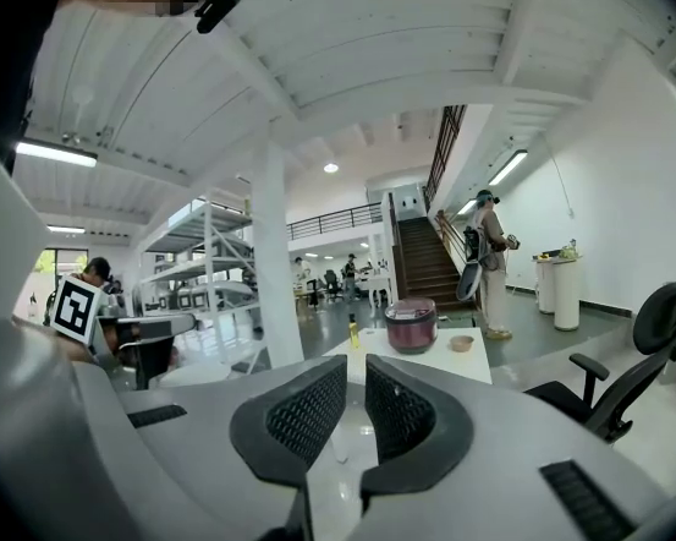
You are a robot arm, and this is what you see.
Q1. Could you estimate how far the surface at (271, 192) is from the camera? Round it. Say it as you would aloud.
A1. one hundred sixty-six centimetres

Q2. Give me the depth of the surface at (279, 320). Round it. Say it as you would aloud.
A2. one hundred fifty-eight centimetres

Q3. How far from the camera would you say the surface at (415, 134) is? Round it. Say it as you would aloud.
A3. six hundred five centimetres

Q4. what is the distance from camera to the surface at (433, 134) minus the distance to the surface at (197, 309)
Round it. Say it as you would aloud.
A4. four hundred thirty-four centimetres

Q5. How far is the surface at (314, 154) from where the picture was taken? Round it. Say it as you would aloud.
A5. seven hundred eight centimetres

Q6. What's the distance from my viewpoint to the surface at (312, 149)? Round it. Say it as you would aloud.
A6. six hundred seventy-two centimetres

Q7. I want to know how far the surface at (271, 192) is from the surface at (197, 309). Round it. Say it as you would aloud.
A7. one hundred thirty-four centimetres

